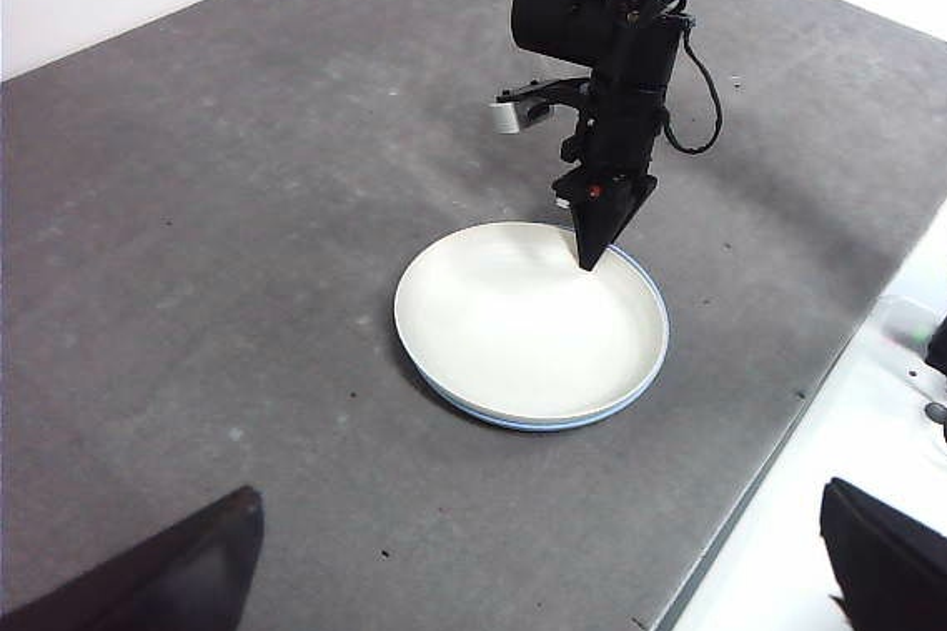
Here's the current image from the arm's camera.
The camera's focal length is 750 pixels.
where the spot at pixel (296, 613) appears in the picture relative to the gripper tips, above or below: below
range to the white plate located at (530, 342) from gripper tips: 44.9 cm
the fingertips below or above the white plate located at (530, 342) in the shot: below
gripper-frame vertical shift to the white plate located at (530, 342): down: 14.4 cm
